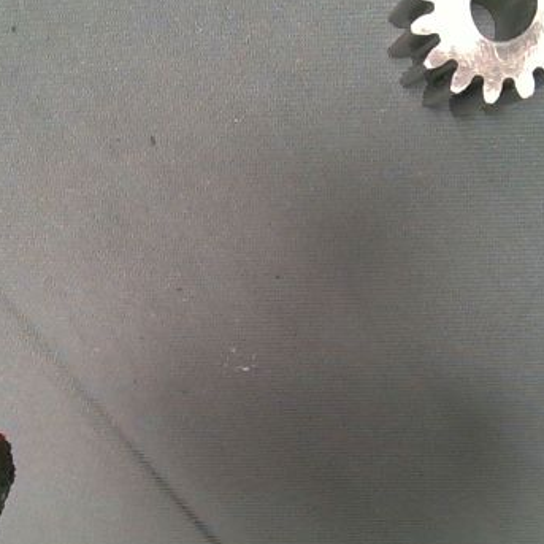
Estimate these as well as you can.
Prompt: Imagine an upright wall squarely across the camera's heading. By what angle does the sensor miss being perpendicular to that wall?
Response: About 7 degrees

